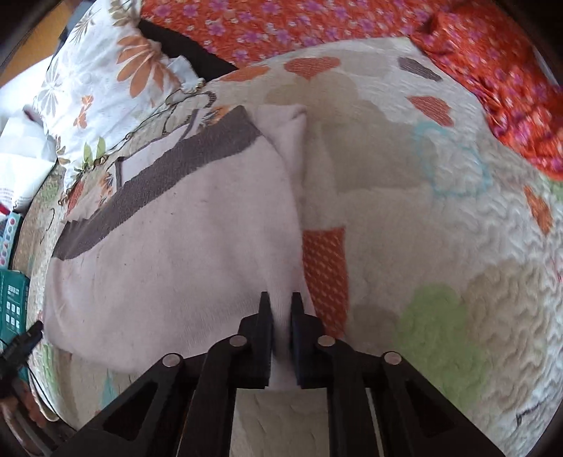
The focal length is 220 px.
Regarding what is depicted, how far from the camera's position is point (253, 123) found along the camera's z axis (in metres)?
0.19

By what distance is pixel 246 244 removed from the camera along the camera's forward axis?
0.14 metres

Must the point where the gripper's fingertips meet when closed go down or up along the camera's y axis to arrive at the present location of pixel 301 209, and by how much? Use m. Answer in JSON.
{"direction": "up", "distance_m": 0.061}

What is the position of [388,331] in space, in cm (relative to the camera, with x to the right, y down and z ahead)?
(6.7, 5.4, 11.1)

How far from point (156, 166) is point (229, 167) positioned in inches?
4.22

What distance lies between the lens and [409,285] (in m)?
0.12

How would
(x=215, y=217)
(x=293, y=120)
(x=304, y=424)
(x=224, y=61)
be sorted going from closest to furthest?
(x=304, y=424) → (x=215, y=217) → (x=293, y=120) → (x=224, y=61)

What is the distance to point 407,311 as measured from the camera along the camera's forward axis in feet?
0.37

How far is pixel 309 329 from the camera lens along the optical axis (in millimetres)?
90

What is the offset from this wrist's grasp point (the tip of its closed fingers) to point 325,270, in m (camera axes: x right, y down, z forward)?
(0.030, -0.018, 0.009)

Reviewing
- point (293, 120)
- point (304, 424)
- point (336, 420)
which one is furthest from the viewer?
point (293, 120)

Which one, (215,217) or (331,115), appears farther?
(331,115)

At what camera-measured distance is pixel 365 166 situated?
0.16 meters

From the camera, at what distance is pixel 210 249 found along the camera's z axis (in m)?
0.15

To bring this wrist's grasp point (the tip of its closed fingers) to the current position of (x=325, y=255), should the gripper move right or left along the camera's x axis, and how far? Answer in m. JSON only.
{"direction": "right", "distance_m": 0.031}

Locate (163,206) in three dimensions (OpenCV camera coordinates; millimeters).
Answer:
(-105, -33, 177)

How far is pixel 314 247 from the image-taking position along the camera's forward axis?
0.15 m

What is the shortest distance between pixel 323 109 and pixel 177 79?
0.31 metres

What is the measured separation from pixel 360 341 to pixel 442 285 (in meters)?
0.07

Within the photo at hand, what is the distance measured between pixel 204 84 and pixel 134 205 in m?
0.28

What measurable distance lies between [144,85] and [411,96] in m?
0.42

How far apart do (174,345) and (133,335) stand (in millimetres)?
50

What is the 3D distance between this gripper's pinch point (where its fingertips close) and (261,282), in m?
0.02

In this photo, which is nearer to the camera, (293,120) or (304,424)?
(304,424)

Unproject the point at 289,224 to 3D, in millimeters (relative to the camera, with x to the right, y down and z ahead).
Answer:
(7, -11, 141)

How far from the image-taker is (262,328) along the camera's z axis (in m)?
0.09

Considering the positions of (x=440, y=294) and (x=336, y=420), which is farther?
(x=440, y=294)
